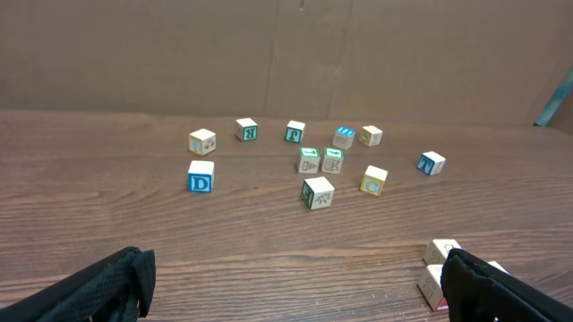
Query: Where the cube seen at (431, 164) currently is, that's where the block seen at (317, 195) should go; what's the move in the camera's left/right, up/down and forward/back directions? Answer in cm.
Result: 21.1 to the right, 3.9 up and 13.0 forward
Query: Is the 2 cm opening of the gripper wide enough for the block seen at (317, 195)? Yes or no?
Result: no
